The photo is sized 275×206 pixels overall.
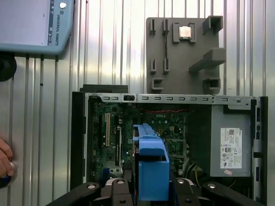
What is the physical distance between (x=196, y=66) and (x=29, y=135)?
483mm

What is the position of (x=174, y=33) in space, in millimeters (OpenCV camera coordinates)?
(104, -199, 469)

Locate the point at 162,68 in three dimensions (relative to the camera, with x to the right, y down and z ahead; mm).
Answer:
(73, -101, 469)

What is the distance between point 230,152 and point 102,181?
0.317 metres

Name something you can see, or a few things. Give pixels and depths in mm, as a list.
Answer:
- robot teach pendant (29, 25): 440 mm

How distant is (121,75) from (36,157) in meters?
0.327

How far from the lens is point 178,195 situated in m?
0.095

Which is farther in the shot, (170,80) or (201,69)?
(170,80)

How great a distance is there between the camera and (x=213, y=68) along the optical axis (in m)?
0.482

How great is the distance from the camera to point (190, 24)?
18.67 inches

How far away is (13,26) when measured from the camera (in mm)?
439

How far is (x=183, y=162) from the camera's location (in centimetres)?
47.0

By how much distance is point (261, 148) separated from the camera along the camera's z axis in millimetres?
316

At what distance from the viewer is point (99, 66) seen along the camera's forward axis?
47.8 cm

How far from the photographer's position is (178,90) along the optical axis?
0.478m

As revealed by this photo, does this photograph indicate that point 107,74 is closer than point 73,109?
No

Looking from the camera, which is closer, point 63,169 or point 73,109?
point 73,109

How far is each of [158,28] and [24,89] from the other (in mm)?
410
